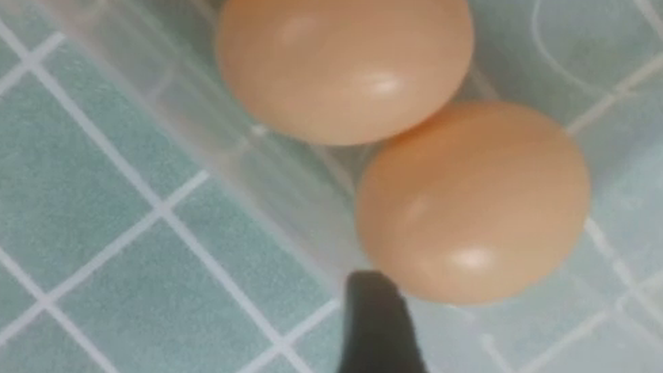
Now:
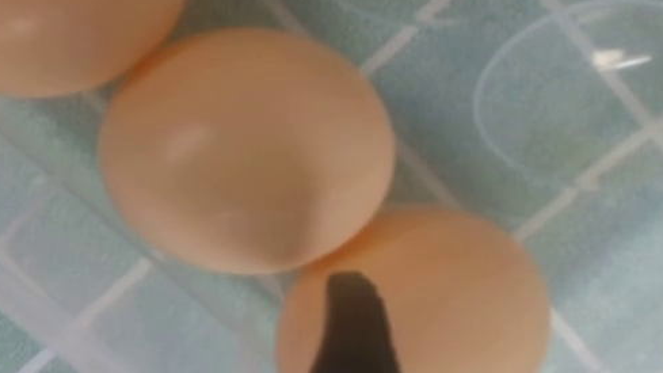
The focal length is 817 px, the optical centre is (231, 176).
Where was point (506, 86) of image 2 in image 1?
[556, 6]
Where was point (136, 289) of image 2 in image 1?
[222, 173]
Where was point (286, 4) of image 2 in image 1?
out of view
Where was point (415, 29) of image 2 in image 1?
out of view
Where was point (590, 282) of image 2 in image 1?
[614, 184]
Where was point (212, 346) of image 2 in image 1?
[284, 228]
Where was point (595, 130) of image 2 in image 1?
[628, 50]
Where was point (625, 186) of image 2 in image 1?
[649, 100]
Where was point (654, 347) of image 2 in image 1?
out of view
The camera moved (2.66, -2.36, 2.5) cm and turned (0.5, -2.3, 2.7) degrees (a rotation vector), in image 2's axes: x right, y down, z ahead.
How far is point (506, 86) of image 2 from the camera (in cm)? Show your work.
Match in image 1: (556, 6)
Lens distortion: small
With the camera's turn undone = (556, 6) rotated by (-0.5, 2.3, -2.7) degrees = (586, -5)
Parallax in y = -5 - 86 = -91 px
Pixels from centre = -5 - 176 = -181 px
Depth = (focal length * move down - pixels from centre * move ahead) / parallax = (817 * (-2.36) - (-181) * 2.5) / (-91) = (-1928.12 - (-452.5)) / (-91) = -1475.62 / (-91) = 16.2 cm
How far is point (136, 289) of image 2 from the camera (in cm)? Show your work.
Match in image 1: (222, 173)
Lens distortion: small
With the camera's turn undone = (222, 173) rotated by (-0.5, 2.3, -2.7) degrees = (255, 180)
Parallax in x = 255 - 136 = 119 px
Pixels from centre = 255 - 231 = 24 px
Depth = (focal length * move right - pixels from centre * move ahead) / parallax = (817 * 2.66 - 24 * 2.5) / 119 = (2173.22 - 60) / 119 = 2113.22 / 119 = 17.8 cm
